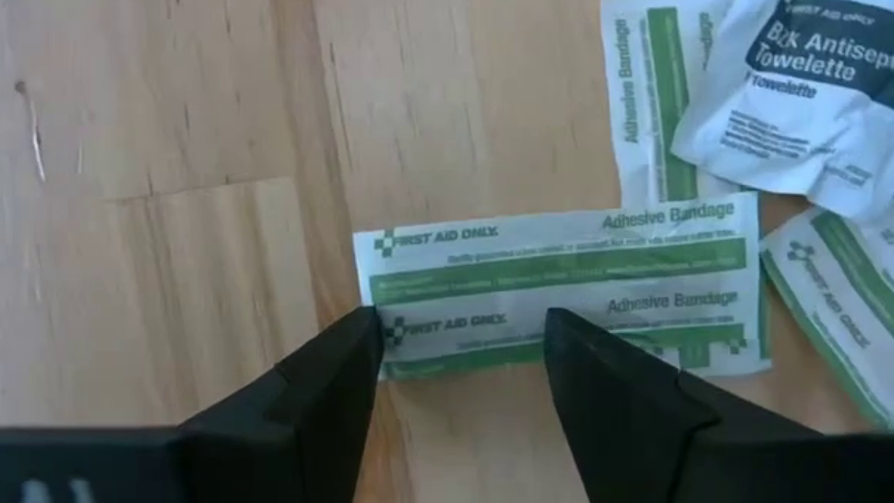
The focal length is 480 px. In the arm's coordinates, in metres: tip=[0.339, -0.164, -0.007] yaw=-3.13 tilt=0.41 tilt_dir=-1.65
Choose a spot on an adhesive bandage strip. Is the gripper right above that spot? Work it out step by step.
Adhesive bandage strip: pixel (569, 286)
Going straight down, the gripper lands at: (467, 337)
Offset right in the picture ~ 0.019 m
Offset up in the picture ~ 0.012 m
Picture right, in the arm's axes = (cos(yaw), sin(yaw)) = (cos(-3.13), sin(-3.13)) = (-1.000, -0.012)
Picture up, in the arm's axes = (-sin(yaw), cos(yaw)) = (0.012, -1.000)
Move = offset right * picture right + offset up * picture up = 0.019 * (-1.000, -0.012) + 0.012 * (0.012, -1.000) = (-0.019, -0.012) m
New position = tip + move = (0.339, -0.164) + (-0.019, -0.012) = (0.320, -0.176) m
Length of the move = sqrt((-0.019)**2 + (-0.012)**2) = 0.022 m
Lined up (within 0.02 m)? 0.022 >= 0.02, so no
